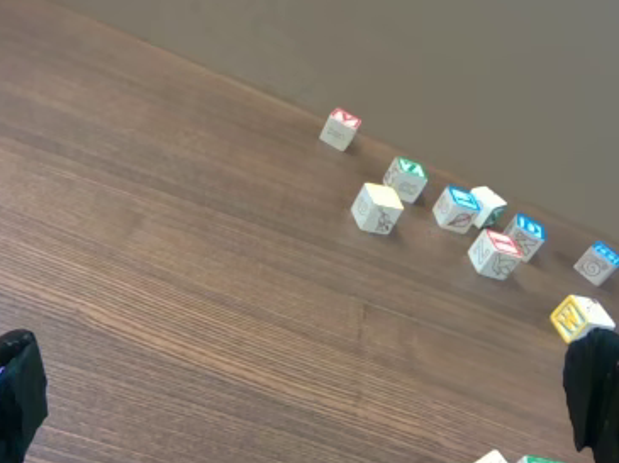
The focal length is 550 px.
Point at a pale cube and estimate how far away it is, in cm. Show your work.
Pixel: (375, 207)
Endpoints: (366, 229), (387, 186)
Apparent size = sqrt((387 - 366)^2 + (229 - 186)^2) = 48 px
Real size: about 4.1 cm
Depth = focal length * real size / apparent size = 550 * 4.1 / 48 = 47.0 cm
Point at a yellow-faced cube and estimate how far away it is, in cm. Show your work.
Pixel: (579, 316)
Endpoints: (553, 323), (602, 308)
Apparent size = sqrt((602 - 553)^2 + (323 - 308)^2) = 51 px
Real size: about 4.0 cm
Depth = focal length * real size / apparent size = 550 * 4.0 / 51 = 43.1 cm
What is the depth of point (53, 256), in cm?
31.4
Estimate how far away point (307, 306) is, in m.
0.364
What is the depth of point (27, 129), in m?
0.400
